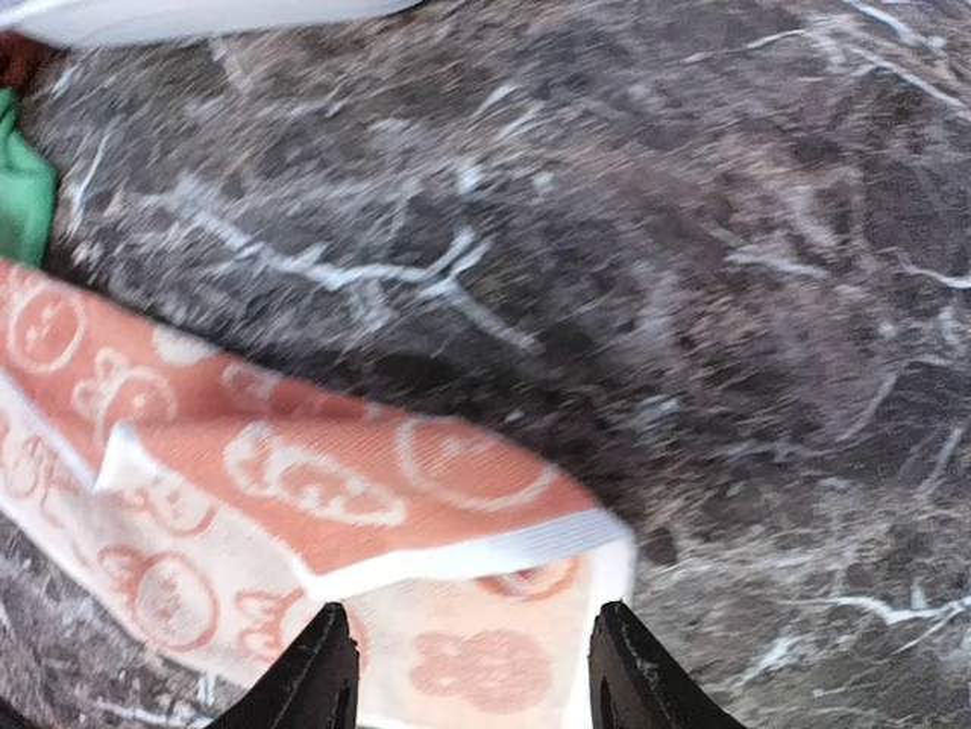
Prompt: To set a cup down as far from the orange towel at column 289, row 504 as possible, which side of the image should it go on, left or right?
A: right
B: left
Response: A

Prompt: To move the green towel at column 28, row 236 away from the middle of the image, do I slide it left or right?
A: right
B: left
Response: B

